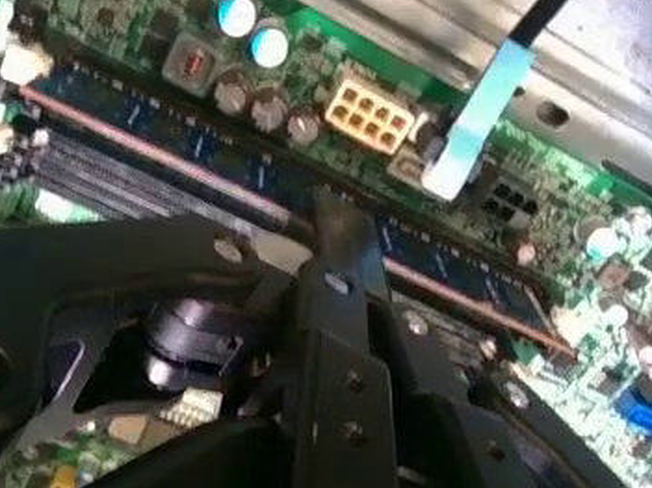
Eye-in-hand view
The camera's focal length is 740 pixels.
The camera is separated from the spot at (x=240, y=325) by 11.0 centimeters.
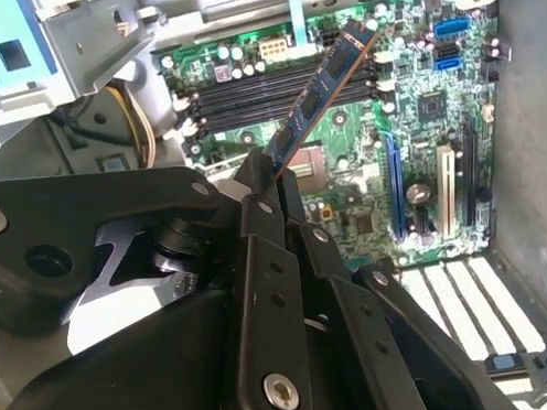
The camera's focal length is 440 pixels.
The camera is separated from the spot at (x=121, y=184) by 9.4 centimeters.
